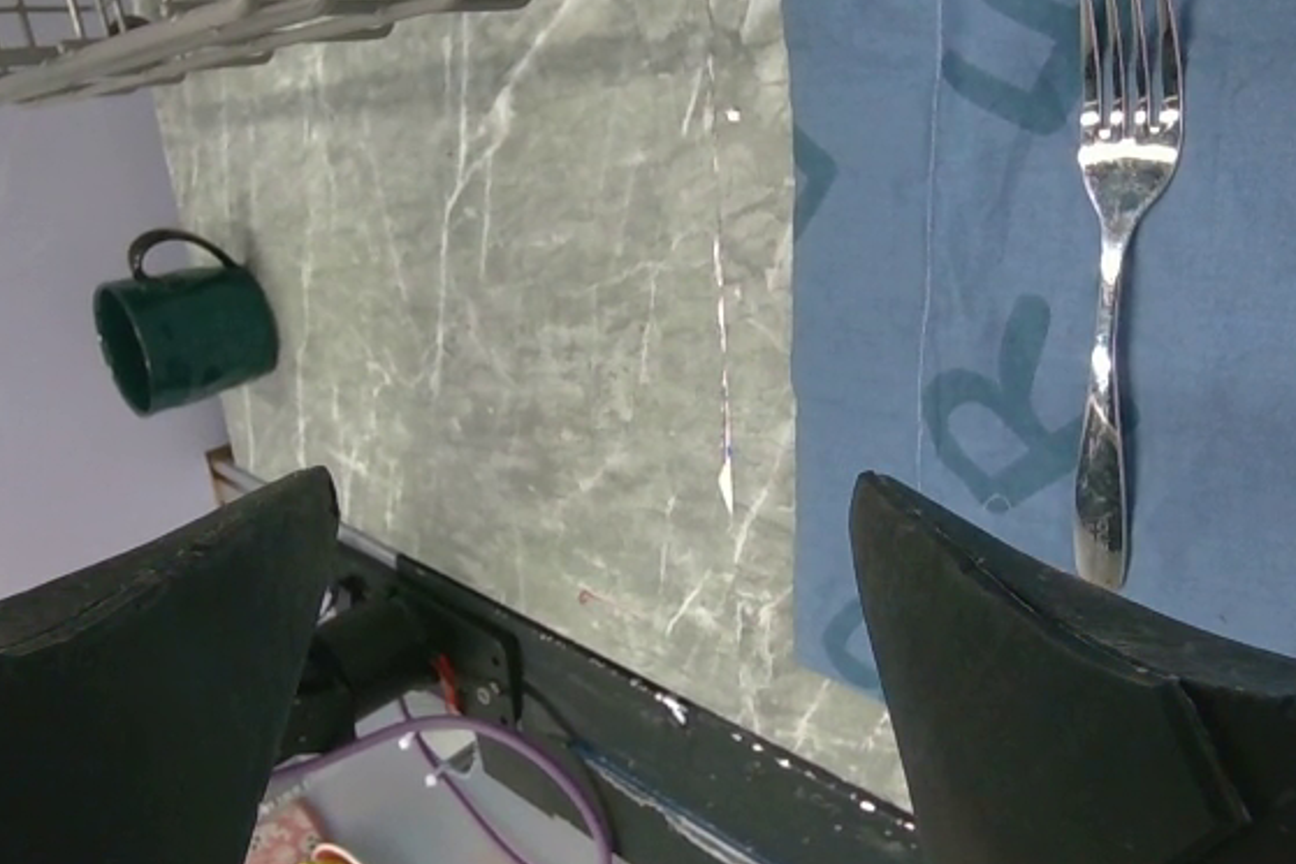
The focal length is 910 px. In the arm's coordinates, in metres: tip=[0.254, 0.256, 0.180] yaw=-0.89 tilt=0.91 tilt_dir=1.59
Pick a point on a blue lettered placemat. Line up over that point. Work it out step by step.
Blue lettered placemat: pixel (944, 249)
Going straight down, the gripper lands at: (1018, 303)
Offset right in the image ≈ -0.023 m
Offset up in the image ≈ 0.011 m
Image right, in the arm's axes = (cos(yaw), sin(yaw)) = (cos(-0.89), sin(-0.89)) = (0.629, -0.777)
Image up, in the arm's axes = (-sin(yaw), cos(yaw)) = (0.777, 0.629)
Move = offset right × image right + offset up × image up = -0.023 × (0.629, -0.777) + 0.011 × (0.777, 0.629) = (-0.006, 0.025) m
New position = tip + move = (0.254, 0.256) + (-0.006, 0.025) = (0.248, 0.281) m
Length of the move = √((-0.006)² + 0.025²) = 0.026 m
Lined up before the move (within 0.02 m)? 0.026 ≥ 0.02, so no
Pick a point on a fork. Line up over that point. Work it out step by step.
Fork: pixel (1130, 135)
Going straight down, the gripper lands at: (1018, 303)
Offset right in the image ≈ 0.021 m
Offset up in the image ≈ 0.047 m
Image right, in the arm's axes = (cos(yaw), sin(yaw)) = (cos(-0.89), sin(-0.89)) = (0.629, -0.777)
Image up, in the arm's axes = (-sin(yaw), cos(yaw)) = (0.777, 0.629)
Move = offset right × image right + offset up × image up = 0.021 × (0.629, -0.777) + 0.047 × (0.777, 0.629) = (0.050, 0.013) m
New position = tip + move = (0.254, 0.256) + (0.050, 0.013) = (0.304, 0.269) m
Length of the move = √(0.050² + 0.013²) = 0.052 m
Lined up before the move (within 0.02 m)? 0.052 ≥ 0.02, so no
